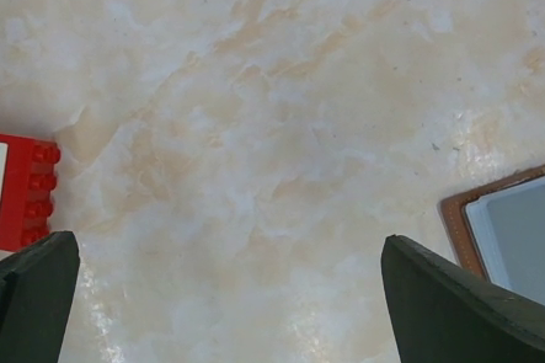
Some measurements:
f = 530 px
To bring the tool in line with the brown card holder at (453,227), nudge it right.
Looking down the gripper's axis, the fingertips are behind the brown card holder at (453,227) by 9.0 centimeters.
